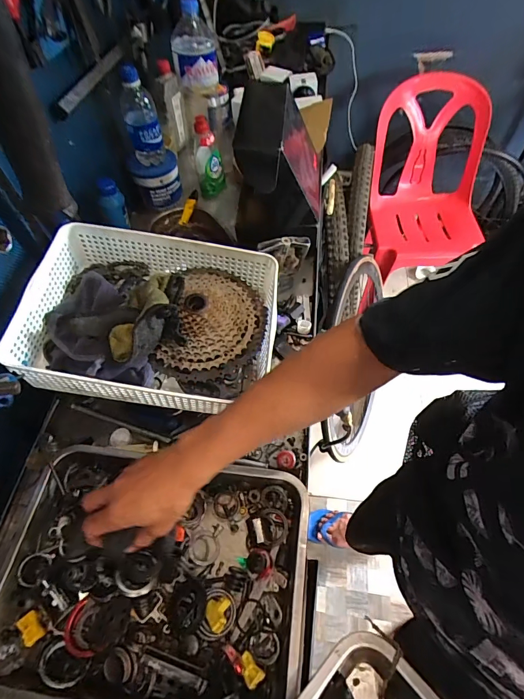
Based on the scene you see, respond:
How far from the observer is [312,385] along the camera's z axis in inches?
14.49

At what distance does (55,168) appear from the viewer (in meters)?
0.301

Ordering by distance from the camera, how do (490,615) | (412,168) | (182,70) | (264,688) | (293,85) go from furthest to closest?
1. (412,168)
2. (293,85)
3. (182,70)
4. (264,688)
5. (490,615)

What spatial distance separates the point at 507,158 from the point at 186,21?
134.6 centimetres

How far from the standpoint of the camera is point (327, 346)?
0.361 metres

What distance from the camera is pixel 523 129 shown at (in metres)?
1.437

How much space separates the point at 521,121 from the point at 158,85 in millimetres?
1402

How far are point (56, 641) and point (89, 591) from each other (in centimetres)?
5.5

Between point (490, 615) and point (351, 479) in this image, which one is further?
point (351, 479)

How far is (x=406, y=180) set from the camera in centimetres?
144.3

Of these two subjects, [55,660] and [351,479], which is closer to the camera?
[55,660]

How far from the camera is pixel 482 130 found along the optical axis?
4.577ft

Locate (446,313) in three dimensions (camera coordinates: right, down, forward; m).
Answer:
(0.138, -0.027, 0.278)

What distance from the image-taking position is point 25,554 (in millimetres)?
465

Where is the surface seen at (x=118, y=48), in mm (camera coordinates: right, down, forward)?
(-281, -590, 725)

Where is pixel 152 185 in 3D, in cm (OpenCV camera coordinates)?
(-23.4, -35.1, 79.0)

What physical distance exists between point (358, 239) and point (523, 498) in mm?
1010

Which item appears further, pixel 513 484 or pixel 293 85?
pixel 293 85

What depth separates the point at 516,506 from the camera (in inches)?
9.60

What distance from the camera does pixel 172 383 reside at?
21.00 inches

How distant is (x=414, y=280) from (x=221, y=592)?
5.621 feet

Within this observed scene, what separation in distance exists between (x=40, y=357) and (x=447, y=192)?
5.194ft

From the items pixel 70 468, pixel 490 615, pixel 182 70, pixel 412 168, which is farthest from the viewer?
pixel 412 168
